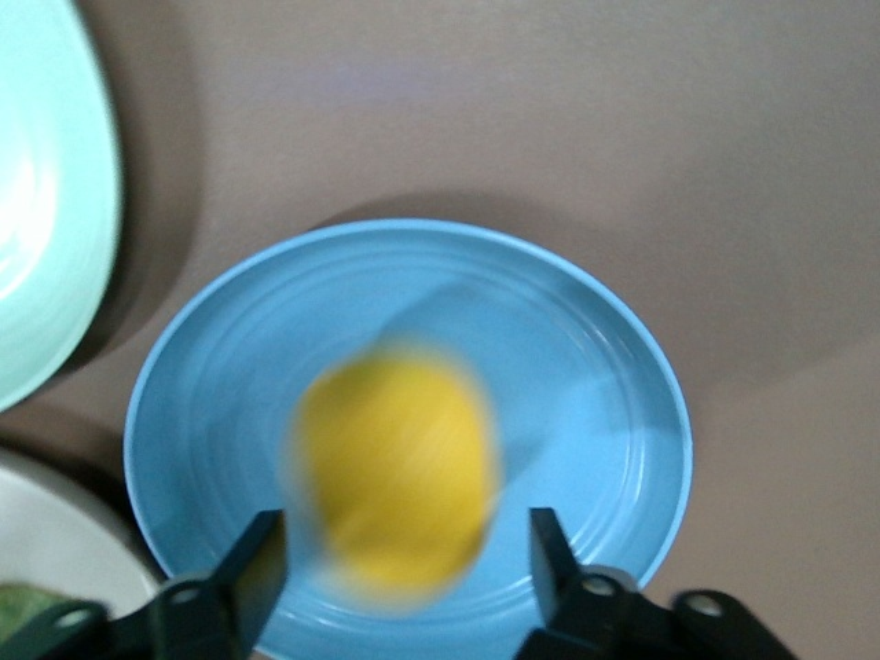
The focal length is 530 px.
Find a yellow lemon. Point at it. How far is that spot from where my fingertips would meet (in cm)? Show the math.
Where the fingertips would meet: at (408, 525), depth ≈ 16.4 cm
Yellow lemon: at (396, 469), depth ≈ 20.1 cm
Forward = object depth - fingertip depth = 20.1 - 16.4 = 3.7 cm
Right of the fingertips ≈ -0.7 cm
Down from the fingertips ≈ -0.8 cm
Distance = √(forward² + right² + down²) = √(3.7² + (-0.7)² + (-0.8)²) = 3.8 cm
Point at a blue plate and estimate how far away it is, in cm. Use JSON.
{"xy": [591, 414], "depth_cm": 19.6}
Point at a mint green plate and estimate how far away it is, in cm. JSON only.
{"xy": [48, 206], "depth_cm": 17.3}
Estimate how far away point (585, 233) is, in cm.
17.9
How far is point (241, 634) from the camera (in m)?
0.117
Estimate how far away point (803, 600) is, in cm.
24.2
